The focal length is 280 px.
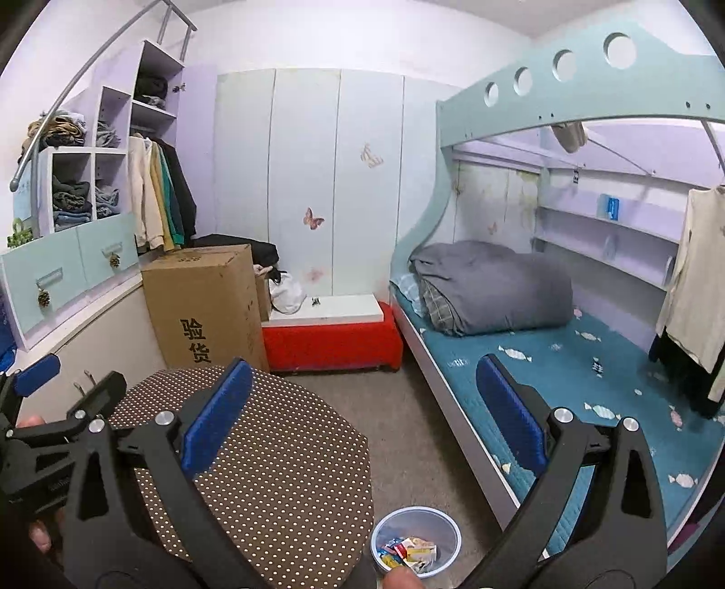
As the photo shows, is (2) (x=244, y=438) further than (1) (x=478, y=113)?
No

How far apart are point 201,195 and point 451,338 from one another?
1.585m

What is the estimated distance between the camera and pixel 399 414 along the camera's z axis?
131.5 cm

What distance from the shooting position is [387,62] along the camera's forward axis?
4.525ft

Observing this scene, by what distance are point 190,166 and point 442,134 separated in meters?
1.533

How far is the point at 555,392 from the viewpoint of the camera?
812 millimetres

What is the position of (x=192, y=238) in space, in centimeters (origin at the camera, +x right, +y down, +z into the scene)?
(-103.0, -24.7, 143.7)

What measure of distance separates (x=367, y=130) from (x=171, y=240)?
1251 mm

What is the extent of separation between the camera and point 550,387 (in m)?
0.841

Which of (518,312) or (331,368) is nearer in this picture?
(518,312)

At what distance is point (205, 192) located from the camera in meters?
1.410

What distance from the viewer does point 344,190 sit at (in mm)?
1618

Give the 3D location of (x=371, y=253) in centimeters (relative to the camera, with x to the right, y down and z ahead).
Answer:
(4.5, -16.1, 177.0)

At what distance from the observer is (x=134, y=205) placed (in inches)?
35.55

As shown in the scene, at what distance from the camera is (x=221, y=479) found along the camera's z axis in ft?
0.978

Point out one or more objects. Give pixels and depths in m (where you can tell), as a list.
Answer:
- small clear bin [414,533]
- round table [272,470]: 0.332 m

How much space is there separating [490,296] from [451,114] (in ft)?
3.356

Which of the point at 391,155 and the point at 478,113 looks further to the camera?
the point at 391,155
